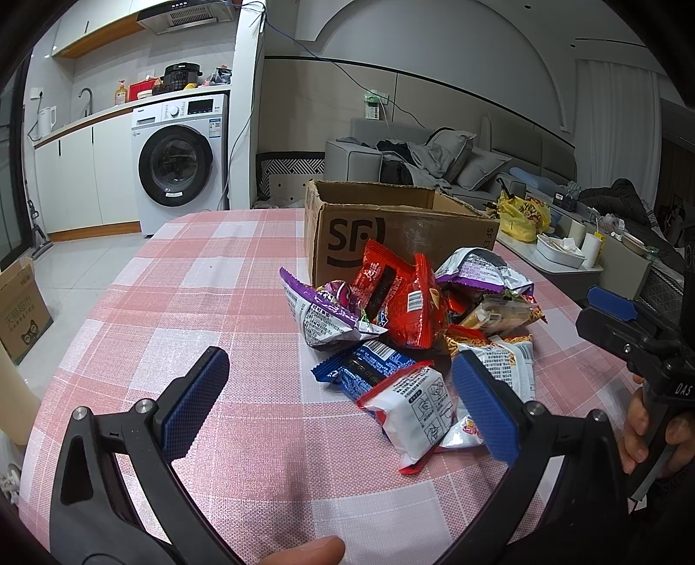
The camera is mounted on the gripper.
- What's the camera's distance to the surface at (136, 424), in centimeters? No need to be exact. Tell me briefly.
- Estimated at 5 centimetres.
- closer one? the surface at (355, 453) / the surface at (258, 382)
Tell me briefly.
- Looks like the surface at (355, 453).
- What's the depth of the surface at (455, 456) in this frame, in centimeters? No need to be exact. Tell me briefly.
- About 18 centimetres.
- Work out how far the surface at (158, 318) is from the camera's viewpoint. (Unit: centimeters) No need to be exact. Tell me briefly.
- Roughly 29 centimetres from the viewpoint.
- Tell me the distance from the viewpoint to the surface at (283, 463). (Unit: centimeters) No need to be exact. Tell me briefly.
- 17 centimetres from the camera.
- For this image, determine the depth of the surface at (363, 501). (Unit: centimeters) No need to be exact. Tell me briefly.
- Looks like 15 centimetres.
